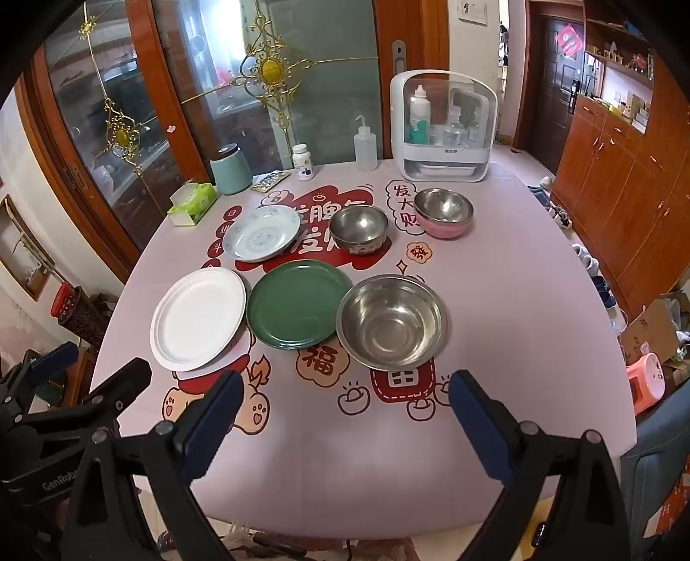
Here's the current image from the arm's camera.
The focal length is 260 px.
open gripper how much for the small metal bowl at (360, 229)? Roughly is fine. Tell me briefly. That'd be about 4 inches.
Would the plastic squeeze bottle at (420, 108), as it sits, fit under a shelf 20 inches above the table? yes
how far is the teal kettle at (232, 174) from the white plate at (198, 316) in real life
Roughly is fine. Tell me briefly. I'd say 17 inches.
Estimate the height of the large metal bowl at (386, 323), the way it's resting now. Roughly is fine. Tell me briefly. It stands 2 inches high.
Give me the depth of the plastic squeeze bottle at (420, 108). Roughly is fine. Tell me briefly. 19 inches or so.
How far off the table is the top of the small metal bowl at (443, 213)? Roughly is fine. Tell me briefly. Its top is 3 inches up.
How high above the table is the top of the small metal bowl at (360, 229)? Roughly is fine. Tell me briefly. It reaches 2 inches.
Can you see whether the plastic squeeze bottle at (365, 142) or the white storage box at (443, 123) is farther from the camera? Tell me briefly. I'd go with the plastic squeeze bottle.
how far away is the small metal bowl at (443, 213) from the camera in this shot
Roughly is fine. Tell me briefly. 20 inches.
